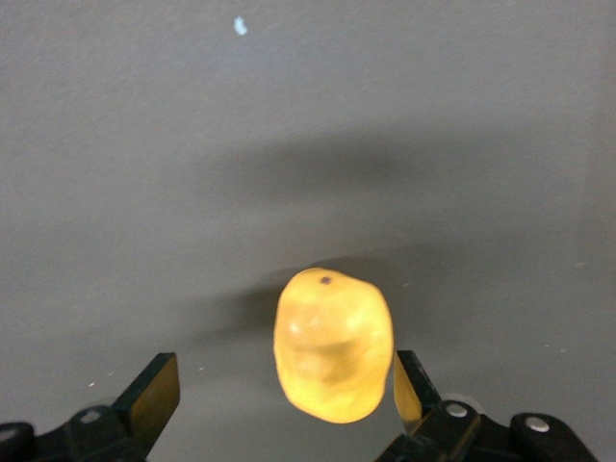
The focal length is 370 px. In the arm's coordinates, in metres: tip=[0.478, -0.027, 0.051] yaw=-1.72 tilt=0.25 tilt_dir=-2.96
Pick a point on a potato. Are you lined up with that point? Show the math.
Potato: at (332, 345)
Going straight down, the gripper lands at: (287, 365)
Gap right in the image ≈ 0.020 m
Gap up in the image ≈ 0.014 m
Image right, in the arm's axes = (cos(yaw), sin(yaw)) = (cos(-1.72), sin(-1.72)) = (-0.149, -0.989)
Image up, in the arm's axes = (-sin(yaw), cos(yaw)) = (0.989, -0.149)
Move = gap right × image right + gap up × image up = 0.020 × (-0.149, -0.989) + 0.014 × (0.989, -0.149) = (0.011, -0.022) m
Goal = tip + move = (0.478, -0.027) + (0.011, -0.022) = (0.489, -0.049) m
Distance to move = √(0.011² + (-0.022)²) = 0.025 m
Lined up (within 0.02 m)? 0.025 ≥ 0.02, so no
